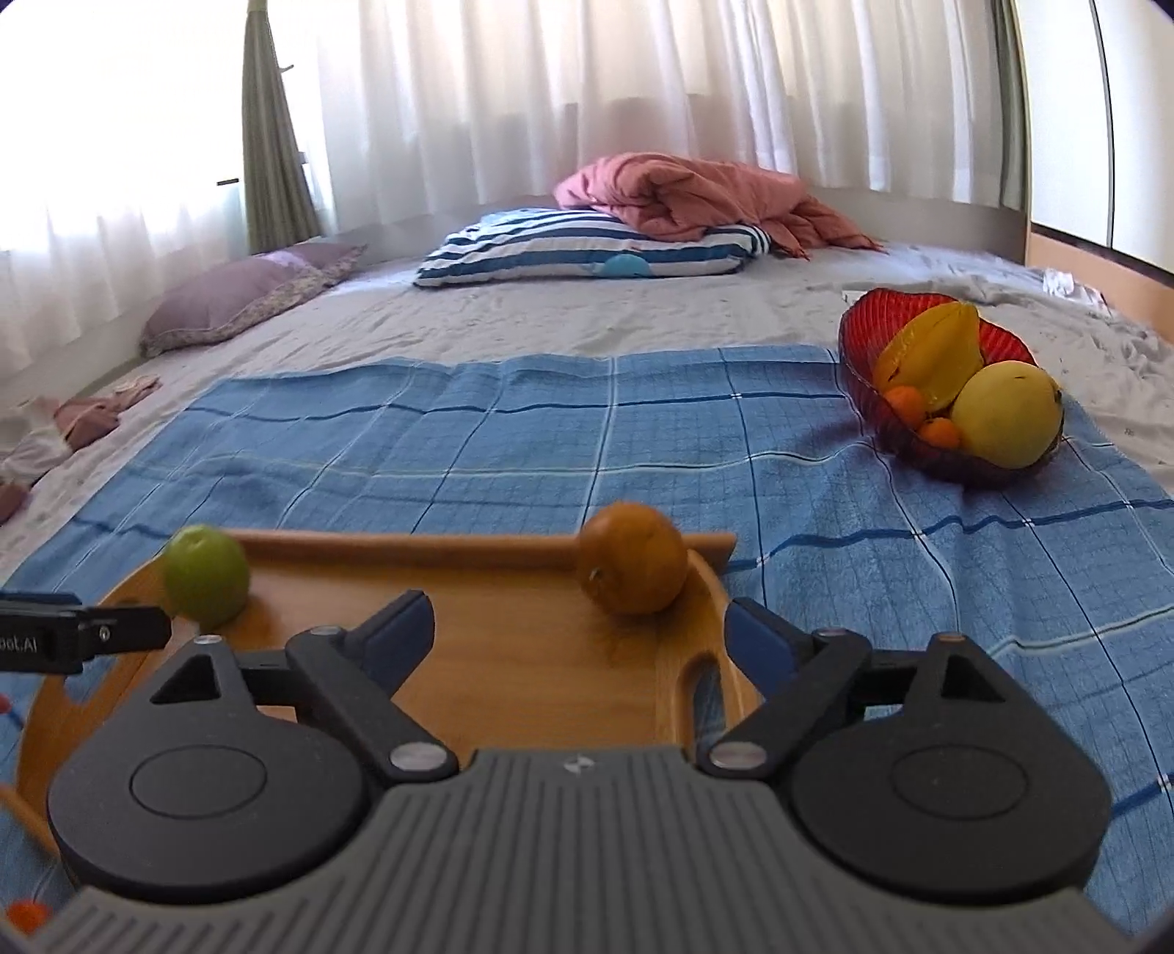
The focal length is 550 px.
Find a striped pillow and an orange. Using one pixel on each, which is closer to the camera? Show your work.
Striped pillow: at (523, 243), depth ≈ 102.0 cm
Orange: at (633, 558), depth ≈ 23.5 cm
Compare the depths: 23.5 < 102.0
Closer to the camera: orange
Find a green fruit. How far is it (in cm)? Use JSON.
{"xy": [205, 564], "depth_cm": 24.8}
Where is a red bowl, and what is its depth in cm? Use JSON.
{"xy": [882, 312], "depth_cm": 42.4}
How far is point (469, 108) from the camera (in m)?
1.30
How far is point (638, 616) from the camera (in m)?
0.26
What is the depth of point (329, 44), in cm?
117.5
